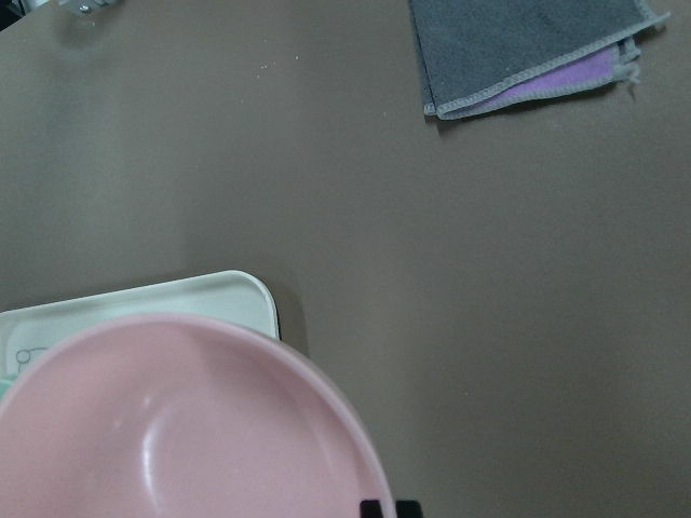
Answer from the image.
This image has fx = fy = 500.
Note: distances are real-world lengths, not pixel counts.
- Give an estimate of the distance between the point at (100, 210) and the point at (368, 82).
- Somewhere around 25.4 centimetres.
- Give an estimate of the distance between the point at (606, 354) and the point at (336, 437).
- Somewhere around 17.5 centimetres.
- Give an estimate of the distance between the point at (272, 380) and the point at (134, 362).
- Somewhere around 5.3 centimetres.
- I'm trying to tell which is farther from the camera, the point at (336, 437) or the point at (100, 210).
- The more distant is the point at (100, 210).
